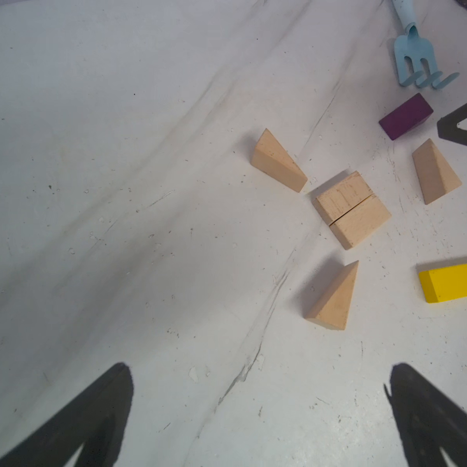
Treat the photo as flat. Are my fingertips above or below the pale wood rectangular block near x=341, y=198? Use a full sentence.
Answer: In the photo, the fingertips are below the pale wood rectangular block near x=341, y=198.
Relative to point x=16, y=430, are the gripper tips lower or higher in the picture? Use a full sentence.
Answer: The gripper tips are higher in the picture.
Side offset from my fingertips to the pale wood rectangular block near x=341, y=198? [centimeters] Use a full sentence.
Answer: Centering the tool tip on the pale wood rectangular block near x=341, y=198 calls for a sideways translation of 8 centimeters to the right.
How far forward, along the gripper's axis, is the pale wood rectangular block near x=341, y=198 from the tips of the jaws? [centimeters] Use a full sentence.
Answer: The axial distance from the jaws to the pale wood rectangular block near x=341, y=198 is 19 centimeters.
